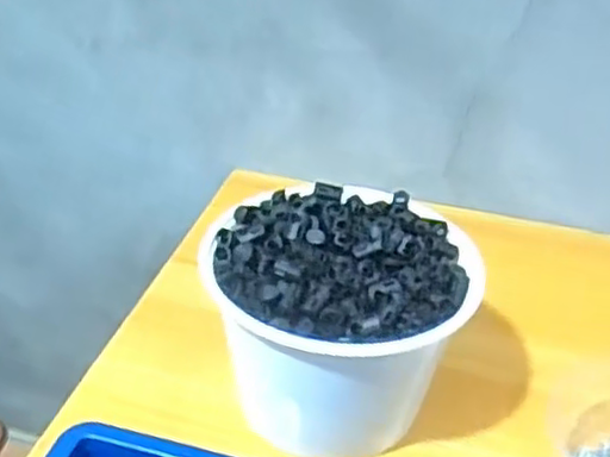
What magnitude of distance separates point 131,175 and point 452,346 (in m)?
0.412

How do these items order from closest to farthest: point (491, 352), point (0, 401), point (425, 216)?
point (425, 216) → point (491, 352) → point (0, 401)

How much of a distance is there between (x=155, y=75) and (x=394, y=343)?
45.0 cm

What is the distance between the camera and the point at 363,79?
71.8 centimetres

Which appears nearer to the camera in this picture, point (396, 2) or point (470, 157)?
point (396, 2)

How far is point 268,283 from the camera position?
1.506 feet

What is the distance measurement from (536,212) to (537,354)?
0.208 metres

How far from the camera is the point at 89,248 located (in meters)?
0.900

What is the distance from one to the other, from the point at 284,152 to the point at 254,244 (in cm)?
31.1

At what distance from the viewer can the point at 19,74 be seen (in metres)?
0.827

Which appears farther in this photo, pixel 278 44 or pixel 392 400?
pixel 278 44

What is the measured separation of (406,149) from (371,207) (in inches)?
9.19

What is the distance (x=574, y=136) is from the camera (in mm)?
714

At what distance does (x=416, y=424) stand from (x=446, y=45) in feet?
1.070

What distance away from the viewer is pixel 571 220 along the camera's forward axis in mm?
760

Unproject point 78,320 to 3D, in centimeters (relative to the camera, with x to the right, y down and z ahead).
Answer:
(-27.0, 11.0, 94.6)

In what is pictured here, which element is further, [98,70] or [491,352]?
[98,70]

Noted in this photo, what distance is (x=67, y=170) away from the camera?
2.856ft

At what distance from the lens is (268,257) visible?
0.475m

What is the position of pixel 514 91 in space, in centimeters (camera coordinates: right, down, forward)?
(18.0, -11.9, 69.9)

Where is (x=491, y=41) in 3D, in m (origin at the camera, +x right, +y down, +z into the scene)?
(0.155, -0.156, 0.675)

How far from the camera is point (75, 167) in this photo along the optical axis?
0.865m

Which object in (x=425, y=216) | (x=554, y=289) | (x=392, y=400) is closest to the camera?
(x=392, y=400)
